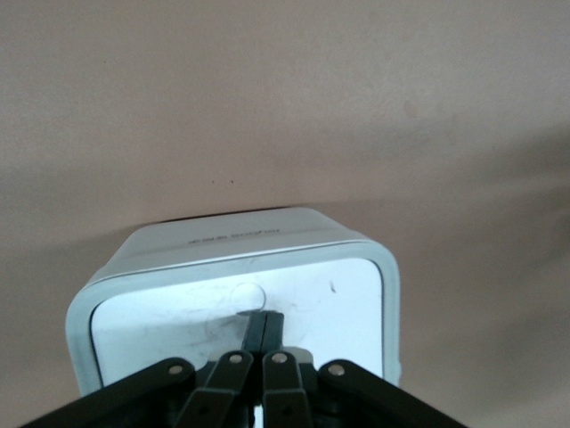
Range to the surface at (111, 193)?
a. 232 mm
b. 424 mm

a

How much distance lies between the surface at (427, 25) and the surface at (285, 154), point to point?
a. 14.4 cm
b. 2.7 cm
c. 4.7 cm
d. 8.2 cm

a

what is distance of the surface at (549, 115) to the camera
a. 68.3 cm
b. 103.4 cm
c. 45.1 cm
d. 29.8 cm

d

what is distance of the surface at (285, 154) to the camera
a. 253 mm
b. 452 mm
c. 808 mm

a

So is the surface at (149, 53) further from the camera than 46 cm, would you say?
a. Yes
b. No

b

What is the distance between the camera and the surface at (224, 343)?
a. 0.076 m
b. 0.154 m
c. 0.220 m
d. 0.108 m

b

